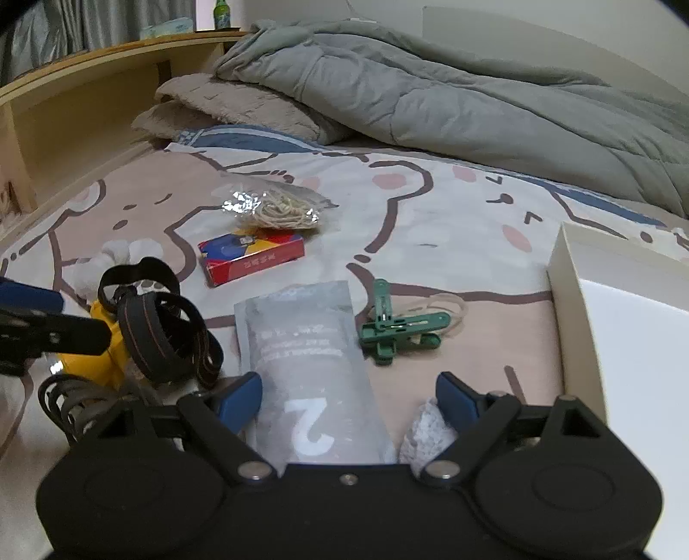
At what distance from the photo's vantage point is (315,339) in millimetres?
172

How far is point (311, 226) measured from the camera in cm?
29.6

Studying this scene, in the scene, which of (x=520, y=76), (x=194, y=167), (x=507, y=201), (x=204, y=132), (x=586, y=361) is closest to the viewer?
(x=586, y=361)

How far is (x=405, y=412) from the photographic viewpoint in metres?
0.160

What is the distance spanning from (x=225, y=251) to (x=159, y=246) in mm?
108

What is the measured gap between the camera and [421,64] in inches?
23.20

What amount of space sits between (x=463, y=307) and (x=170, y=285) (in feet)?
0.678

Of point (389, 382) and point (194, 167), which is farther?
point (194, 167)

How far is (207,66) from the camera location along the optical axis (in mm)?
752

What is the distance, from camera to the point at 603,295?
22.6 cm

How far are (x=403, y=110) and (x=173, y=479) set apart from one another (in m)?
0.640

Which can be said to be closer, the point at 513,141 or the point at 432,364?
the point at 432,364

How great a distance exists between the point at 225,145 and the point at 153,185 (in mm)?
162

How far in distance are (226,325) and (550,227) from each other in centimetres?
34.9

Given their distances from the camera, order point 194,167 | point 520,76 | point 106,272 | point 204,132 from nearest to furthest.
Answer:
point 106,272 < point 194,167 < point 204,132 < point 520,76

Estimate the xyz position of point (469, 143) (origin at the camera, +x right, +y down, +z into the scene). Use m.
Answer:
(0.216, -0.286, 0.512)

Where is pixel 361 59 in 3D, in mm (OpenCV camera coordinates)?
(21, -522, 555)

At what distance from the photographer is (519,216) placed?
1.065ft

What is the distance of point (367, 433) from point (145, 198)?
0.455 m

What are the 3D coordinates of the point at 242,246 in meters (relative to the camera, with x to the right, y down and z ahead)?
(-0.098, -0.047, 0.273)

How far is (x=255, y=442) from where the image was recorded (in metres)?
0.133

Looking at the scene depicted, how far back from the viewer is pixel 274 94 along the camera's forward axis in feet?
1.779
